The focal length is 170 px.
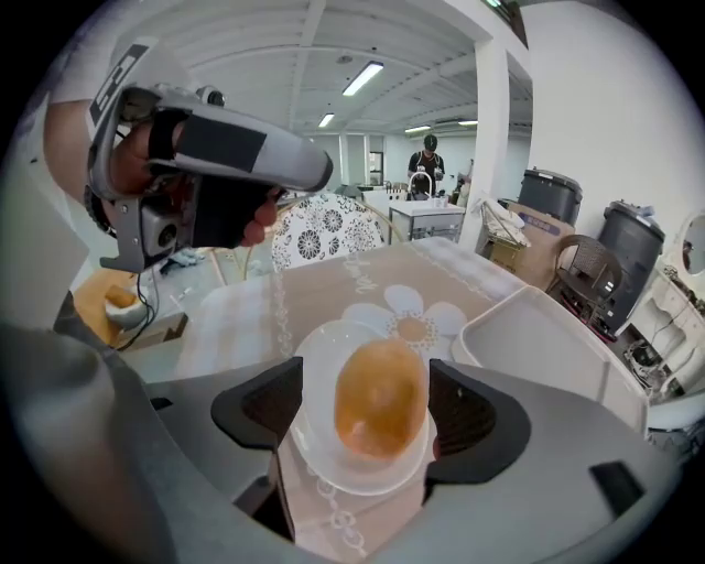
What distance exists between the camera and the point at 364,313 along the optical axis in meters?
0.231

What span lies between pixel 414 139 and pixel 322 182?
6.603 m

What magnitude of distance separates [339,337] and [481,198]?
1207mm

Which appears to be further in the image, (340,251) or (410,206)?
(410,206)

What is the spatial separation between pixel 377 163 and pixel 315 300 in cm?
588.0

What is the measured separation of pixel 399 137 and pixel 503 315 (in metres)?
6.329

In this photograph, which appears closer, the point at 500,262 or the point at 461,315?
the point at 461,315

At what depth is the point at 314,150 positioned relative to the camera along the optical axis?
0.228 ft

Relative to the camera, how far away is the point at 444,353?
0.572 ft

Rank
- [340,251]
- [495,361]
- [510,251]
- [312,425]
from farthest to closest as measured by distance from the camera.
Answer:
1. [510,251]
2. [340,251]
3. [495,361]
4. [312,425]

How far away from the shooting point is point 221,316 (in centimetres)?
22.4

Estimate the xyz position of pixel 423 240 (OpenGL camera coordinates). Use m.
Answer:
(0.179, 0.107, -0.429)

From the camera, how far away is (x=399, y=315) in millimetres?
226

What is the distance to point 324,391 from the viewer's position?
0.466ft

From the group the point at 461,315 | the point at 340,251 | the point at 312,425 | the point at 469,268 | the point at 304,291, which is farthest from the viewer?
the point at 340,251

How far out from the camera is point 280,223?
0.535m

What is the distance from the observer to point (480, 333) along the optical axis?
0.608ft

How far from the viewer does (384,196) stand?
150.99 inches

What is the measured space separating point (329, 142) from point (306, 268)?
18.243 ft

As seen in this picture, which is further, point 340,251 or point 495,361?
point 340,251

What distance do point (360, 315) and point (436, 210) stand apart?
1.522 meters

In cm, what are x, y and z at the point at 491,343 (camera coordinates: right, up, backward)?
(17.4, -8.3, -17.4)

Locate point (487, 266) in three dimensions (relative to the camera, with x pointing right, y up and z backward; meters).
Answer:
(0.290, 0.031, -0.316)
